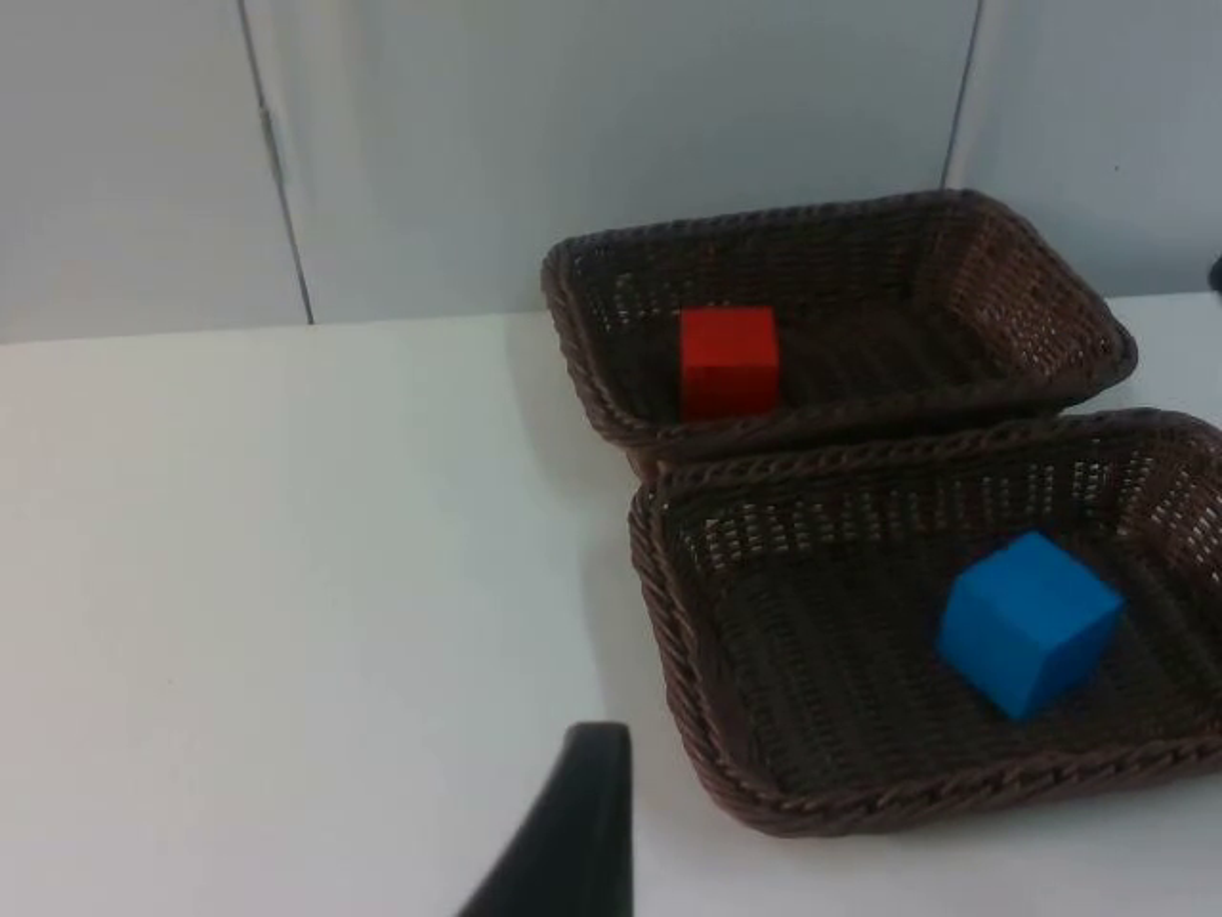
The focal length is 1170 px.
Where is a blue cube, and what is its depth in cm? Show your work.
Location: (1028, 621)
Edges: (974, 683), (1079, 562)
Size in the image = sqrt((1079 - 974)**2 + (683 - 562)**2) = 160 px
Physical size ~ 6.9 cm
Distance = focal length * physical size / size in the image = 1170 * 6.9 / 160 = 50.5 cm
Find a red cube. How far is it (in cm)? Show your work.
Location: (728, 344)
Edges: (682, 364), (778, 364)
Size in the image = 778 - 682 = 96 px
Physical size ~ 4.9 cm
Distance = focal length * physical size / size in the image = 1170 * 4.9 / 96 = 59.7 cm
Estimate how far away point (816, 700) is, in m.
0.513
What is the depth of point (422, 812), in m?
0.488
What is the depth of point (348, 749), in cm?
51.1
